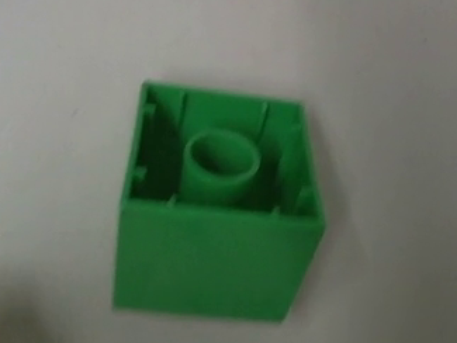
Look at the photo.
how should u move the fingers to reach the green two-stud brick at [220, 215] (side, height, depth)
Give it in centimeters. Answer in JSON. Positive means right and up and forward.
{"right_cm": -0.4, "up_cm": 2.3, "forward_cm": 0.0}
